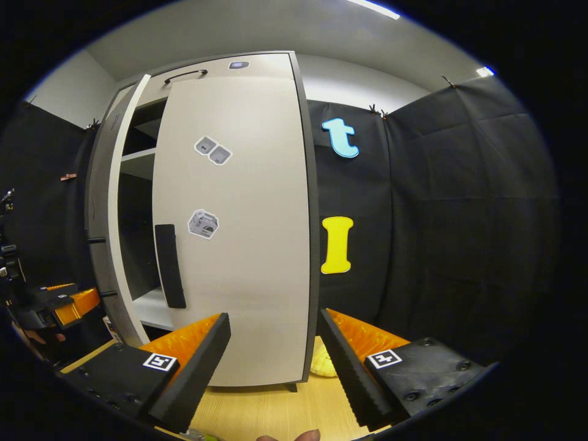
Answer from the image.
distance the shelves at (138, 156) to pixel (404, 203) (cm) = 118
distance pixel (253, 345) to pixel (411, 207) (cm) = 101
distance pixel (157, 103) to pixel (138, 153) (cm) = 16
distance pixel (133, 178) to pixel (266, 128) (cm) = 47
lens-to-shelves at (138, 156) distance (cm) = 32
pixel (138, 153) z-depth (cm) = 32
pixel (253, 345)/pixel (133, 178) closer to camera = pixel (253, 345)
